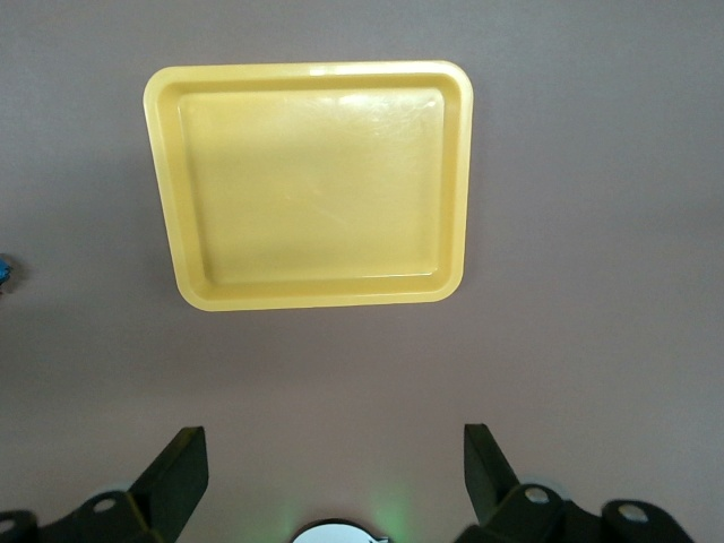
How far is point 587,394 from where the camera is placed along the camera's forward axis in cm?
61.1

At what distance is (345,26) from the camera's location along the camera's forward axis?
1.439 ft

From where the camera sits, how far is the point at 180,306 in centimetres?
54.0

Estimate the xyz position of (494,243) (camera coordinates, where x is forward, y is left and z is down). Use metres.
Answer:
(0.527, -0.157, -0.036)

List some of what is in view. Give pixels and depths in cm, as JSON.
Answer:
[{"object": "yellow tray", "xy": [311, 72], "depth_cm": 43.6}]

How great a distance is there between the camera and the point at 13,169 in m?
0.476

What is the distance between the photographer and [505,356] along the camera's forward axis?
22.99 inches

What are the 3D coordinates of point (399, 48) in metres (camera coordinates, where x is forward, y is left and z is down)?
(0.448, -0.036, -0.232)

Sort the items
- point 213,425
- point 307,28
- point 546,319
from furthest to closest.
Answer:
point 213,425
point 546,319
point 307,28

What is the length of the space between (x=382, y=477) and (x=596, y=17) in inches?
25.20

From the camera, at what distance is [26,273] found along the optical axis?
1.701 ft

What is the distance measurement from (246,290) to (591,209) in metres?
0.422

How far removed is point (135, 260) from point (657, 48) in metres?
0.626

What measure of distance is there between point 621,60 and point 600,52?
26 mm

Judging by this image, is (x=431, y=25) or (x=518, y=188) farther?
(x=518, y=188)

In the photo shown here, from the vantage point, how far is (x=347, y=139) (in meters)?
0.480

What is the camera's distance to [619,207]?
51.6 centimetres

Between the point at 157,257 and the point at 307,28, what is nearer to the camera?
the point at 307,28
